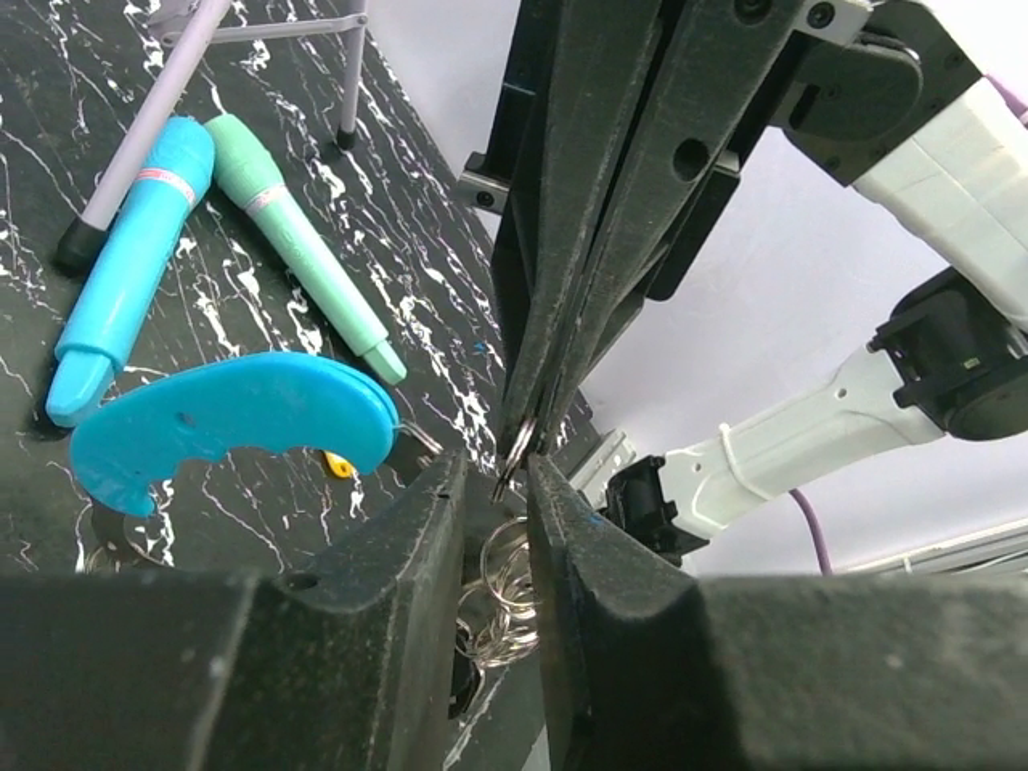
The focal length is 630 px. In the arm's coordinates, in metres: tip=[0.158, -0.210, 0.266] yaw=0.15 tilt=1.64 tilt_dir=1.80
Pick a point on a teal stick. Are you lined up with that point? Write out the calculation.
Teal stick: pixel (305, 249)
Where the gripper would land, going straight down: (49, 708)
Gap right in the image: about 0.010 m
Gap up in the image: about 0.323 m
Image right, in the arm's axes = (cos(yaw), sin(yaw)) = (cos(0.15), sin(0.15)) = (0.989, 0.149)
Image up, in the arm's axes = (-sin(yaw), cos(yaw)) = (-0.149, 0.989)
Move = gap right * image right + gap up * image up = 0.010 * (0.989, 0.149) + 0.323 * (-0.149, 0.989) = (-0.038, 0.321) m
Target = tip + move = (0.158, -0.210) + (-0.038, 0.321) = (0.120, 0.111) m
Length of the move = sqrt((-0.038)^2 + 0.321^2) = 0.323 m
Lined up (within 0.02 m)? 0.323 >= 0.02, so no
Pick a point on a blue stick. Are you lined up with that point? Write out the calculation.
Blue stick: pixel (130, 281)
Where the gripper would land, going straight down: (49, 708)
Gap right in the image: about -0.071 m (as if seen from straight overhead; perspective puts the point's pixel right of the landing spot)
Gap up in the image: about 0.196 m
Image right, in the arm's axes = (cos(yaw), sin(yaw)) = (cos(0.15), sin(0.15)) = (0.989, 0.149)
Image up, in the arm's axes = (-sin(yaw), cos(yaw)) = (-0.149, 0.989)
Move = gap right * image right + gap up * image up = -0.071 * (0.989, 0.149) + 0.196 * (-0.149, 0.989) = (-0.099, 0.183) m
Target = tip + move = (0.158, -0.210) + (-0.099, 0.183) = (0.059, -0.027) m
Length of the move = sqrt((-0.099)^2 + 0.183^2) = 0.208 m
Lined up (within 0.02 m)? 0.208 >= 0.02, so no
